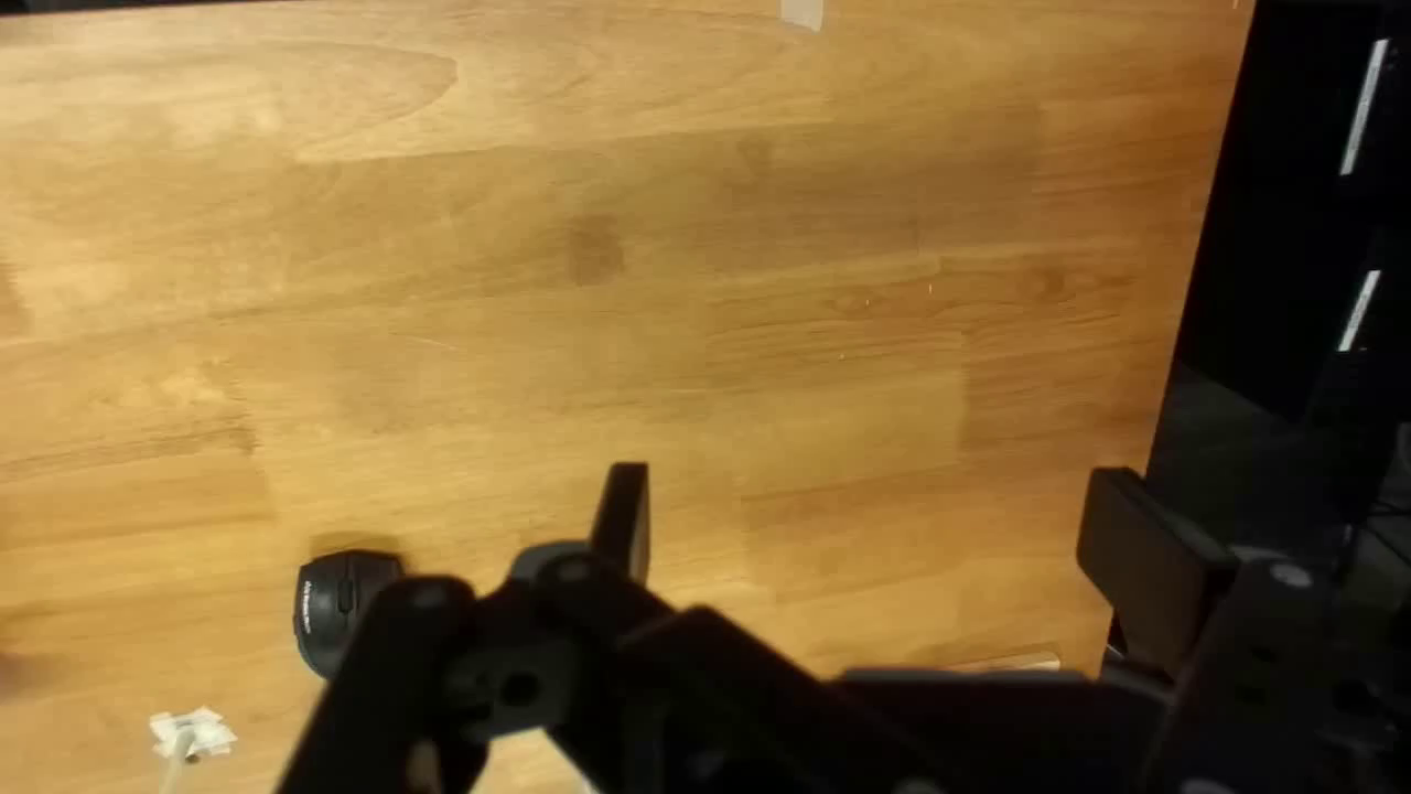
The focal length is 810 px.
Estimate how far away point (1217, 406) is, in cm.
167.1
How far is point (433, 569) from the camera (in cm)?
50.9
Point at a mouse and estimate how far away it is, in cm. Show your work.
Position in the image: (345, 577)
Edge pixels: (298, 647), (366, 551)
Size in the image = sqrt((366 - 298)^2 + (647 - 551)^2) = 118 px
True size: about 6.7 cm
Distance from the camera = focal length * true size / size in the image = 810 * 6.7 / 118 = 46.0 cm
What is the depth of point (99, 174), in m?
0.380
